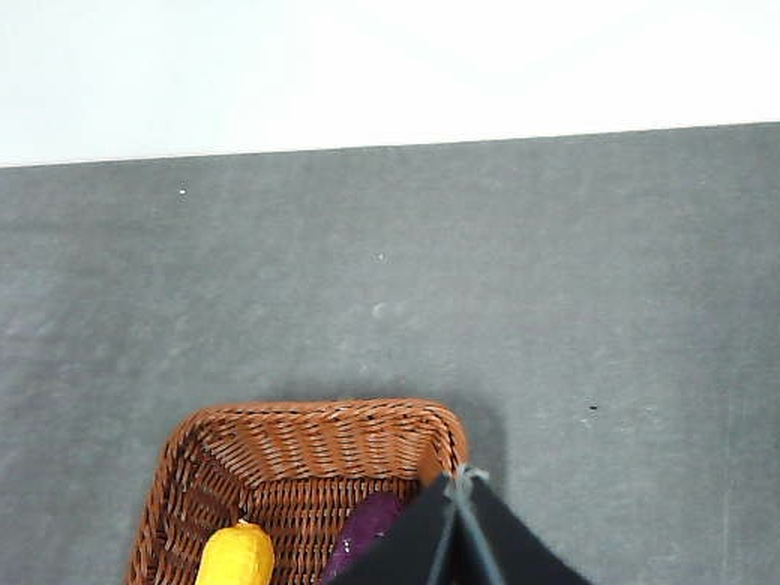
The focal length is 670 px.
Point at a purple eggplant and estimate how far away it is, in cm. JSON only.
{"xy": [371, 518], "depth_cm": 40.4}
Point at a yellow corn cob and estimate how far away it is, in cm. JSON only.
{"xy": [234, 573], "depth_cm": 39.5}
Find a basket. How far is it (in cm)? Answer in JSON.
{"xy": [284, 465], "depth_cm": 45.9}
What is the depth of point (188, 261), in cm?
60.4
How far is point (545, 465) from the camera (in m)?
0.471
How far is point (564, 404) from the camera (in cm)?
49.4
